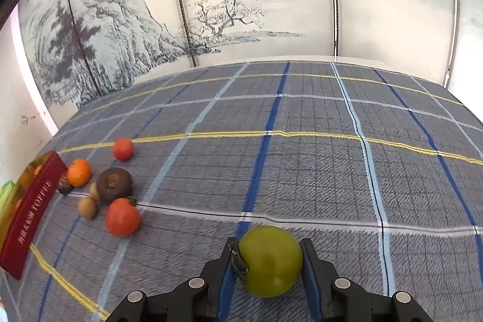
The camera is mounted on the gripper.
> what depth is the red tomato at <123, 148> at
Give it in cm.
21.5 centimetres
> What's the camera depth reading for the dark round fruit at <113, 184>, in cm?
16.5 centimetres
> Jaw opening for the green tomato at <271, 253>, in cm?
2.8 centimetres
> Tell me how far it is between the dark round fruit at <113, 184> and the green tomato at <271, 253>. Give it in cm.
17.1 centimetres
